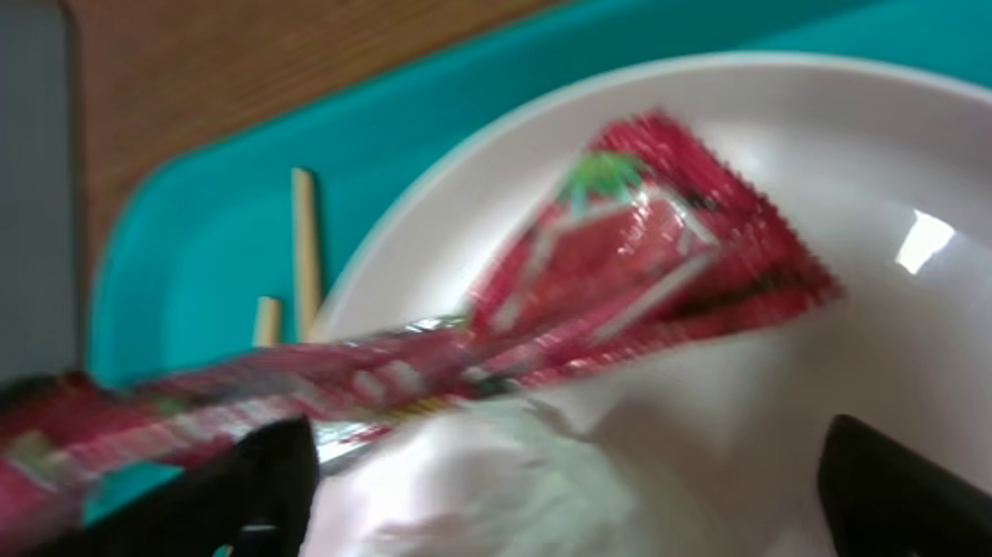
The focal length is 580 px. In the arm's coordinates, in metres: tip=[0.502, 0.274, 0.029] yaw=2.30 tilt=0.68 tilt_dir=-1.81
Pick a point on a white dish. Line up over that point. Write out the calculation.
White dish: pixel (960, 200)
Going straight down, the gripper lands at: (617, 418)
Offset right in the picture ~ 0.061 m
Offset up in the picture ~ 0.040 m
Picture right, in the arm's axes = (cos(yaw), sin(yaw)) = (cos(2.30), sin(2.30)) = (-0.666, 0.746)
Picture up, in the arm's axes = (-sin(yaw), cos(yaw)) = (-0.746, -0.666)
Move = offset right * picture right + offset up * picture up = 0.061 * (-0.666, 0.746) + 0.040 * (-0.746, -0.666) = (-0.070, 0.019) m
Target = tip + move = (0.502, 0.274) + (-0.070, 0.019) = (0.432, 0.293) m
Distance to move = sqrt((-0.070)**2 + 0.019**2) = 0.073 m
Lined up before the move (within 0.02 m)? 0.073 >= 0.02, so no
